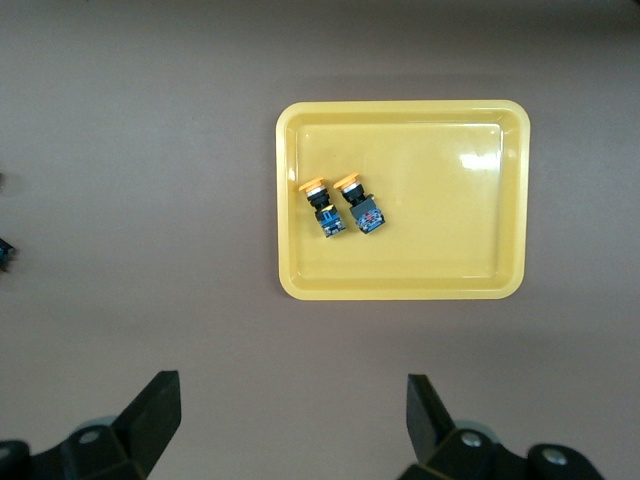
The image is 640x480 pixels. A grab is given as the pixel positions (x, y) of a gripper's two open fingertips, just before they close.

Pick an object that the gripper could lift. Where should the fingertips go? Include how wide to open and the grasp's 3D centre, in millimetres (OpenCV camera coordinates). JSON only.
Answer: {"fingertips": [[356, 171], [360, 236]], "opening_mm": 90, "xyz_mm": [50, -52, 536]}

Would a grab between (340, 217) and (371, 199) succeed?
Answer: No

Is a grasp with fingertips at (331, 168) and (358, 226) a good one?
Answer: No

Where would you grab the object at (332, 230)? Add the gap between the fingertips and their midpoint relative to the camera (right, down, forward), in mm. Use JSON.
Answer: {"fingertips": [[307, 215], [340, 199]], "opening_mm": 50, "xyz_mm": [2, -47, 536]}

